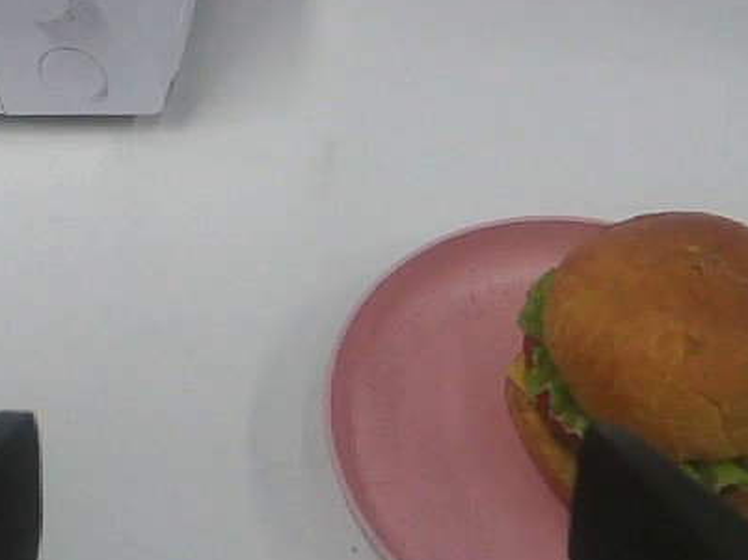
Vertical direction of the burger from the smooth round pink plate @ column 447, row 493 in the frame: up
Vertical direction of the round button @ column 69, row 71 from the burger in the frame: up
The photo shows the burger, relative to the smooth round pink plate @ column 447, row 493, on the right.
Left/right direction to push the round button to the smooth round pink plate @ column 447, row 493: right.
